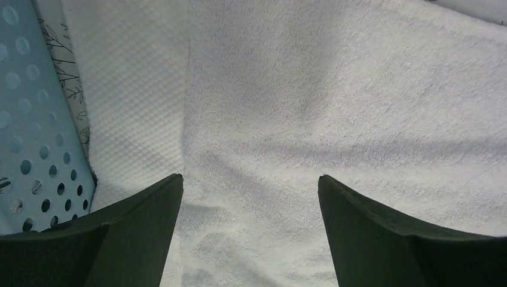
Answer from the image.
### which closer to fingertip, the blue basket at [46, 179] or the towel at [347, 89]
The towel.

